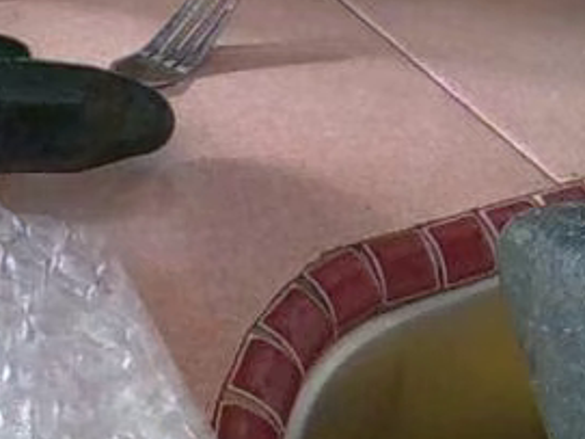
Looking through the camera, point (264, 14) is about 34 cm away.
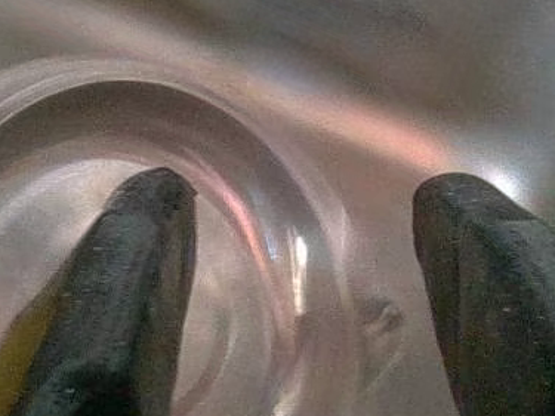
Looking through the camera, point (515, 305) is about 7 cm away.
